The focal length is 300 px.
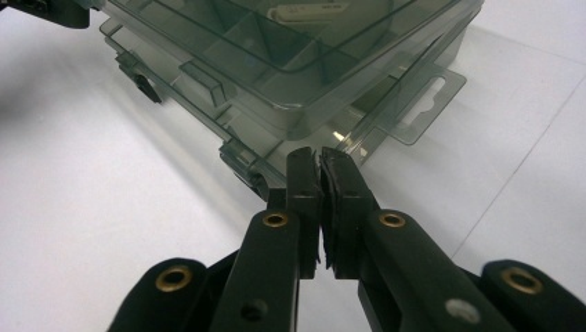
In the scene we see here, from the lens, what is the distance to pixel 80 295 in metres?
0.162

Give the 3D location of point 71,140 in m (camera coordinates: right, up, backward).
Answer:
(-0.163, 0.019, -0.220)

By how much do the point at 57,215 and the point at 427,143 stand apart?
228 mm

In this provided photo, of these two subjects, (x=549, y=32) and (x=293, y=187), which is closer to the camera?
(x=293, y=187)

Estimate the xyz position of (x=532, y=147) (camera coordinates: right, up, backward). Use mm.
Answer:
(115, 9, -142)

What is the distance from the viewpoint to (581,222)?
124 mm

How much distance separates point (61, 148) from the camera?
0.218 m

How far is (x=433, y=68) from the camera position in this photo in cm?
13.2

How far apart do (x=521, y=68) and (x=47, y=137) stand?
1.047ft

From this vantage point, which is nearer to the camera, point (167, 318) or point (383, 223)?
point (167, 318)

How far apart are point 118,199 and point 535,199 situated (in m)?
0.222

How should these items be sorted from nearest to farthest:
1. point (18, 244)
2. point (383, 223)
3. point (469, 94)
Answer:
point (383, 223) → point (469, 94) → point (18, 244)

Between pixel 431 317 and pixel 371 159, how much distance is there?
0.117 metres

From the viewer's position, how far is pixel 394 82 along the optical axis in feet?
0.422

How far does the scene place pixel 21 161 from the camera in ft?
0.728

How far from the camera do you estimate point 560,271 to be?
0.119m

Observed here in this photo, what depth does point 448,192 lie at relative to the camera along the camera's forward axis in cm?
14.2
